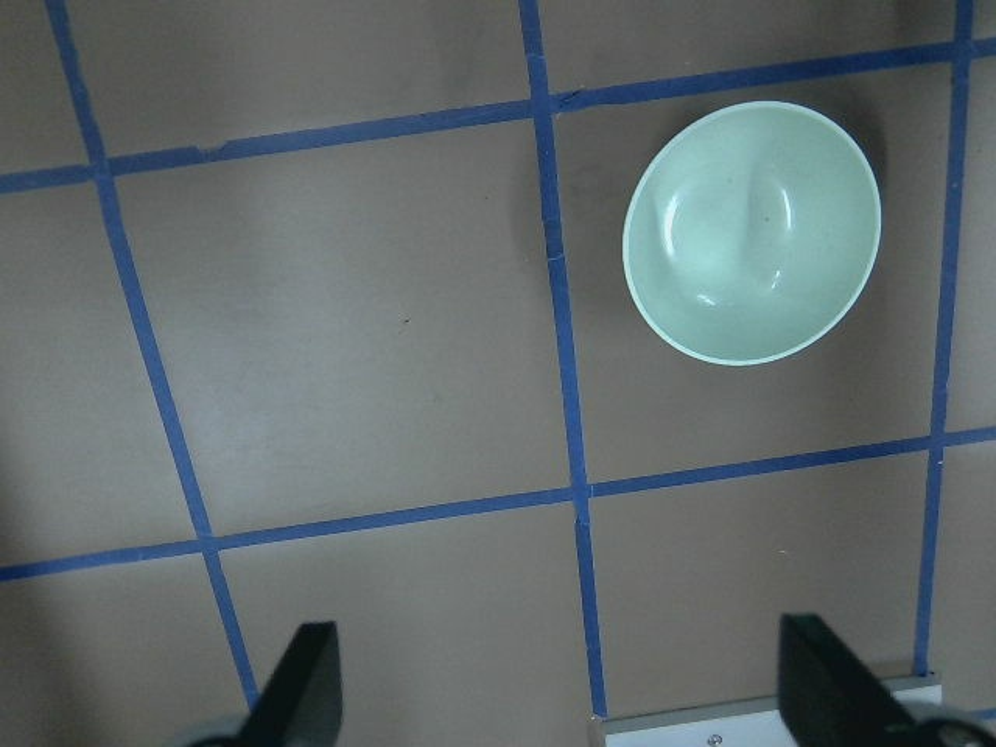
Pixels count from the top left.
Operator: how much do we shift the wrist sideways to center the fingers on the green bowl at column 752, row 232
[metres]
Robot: Close to 0.134 metres to the right.
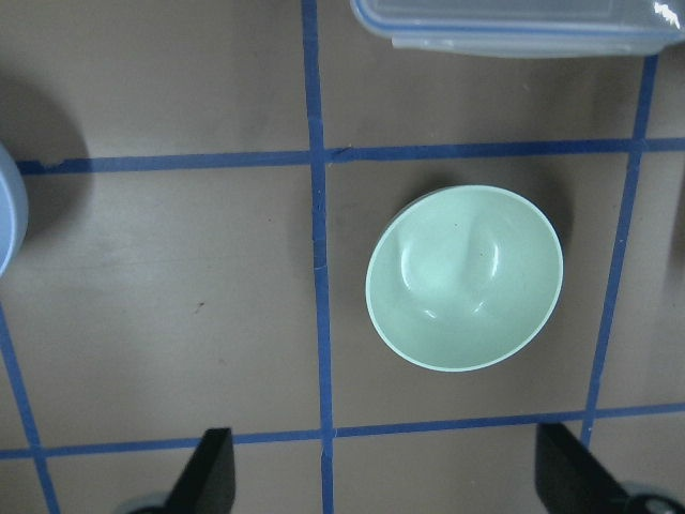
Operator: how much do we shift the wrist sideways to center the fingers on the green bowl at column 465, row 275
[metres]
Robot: Close to 0.081 metres to the right.
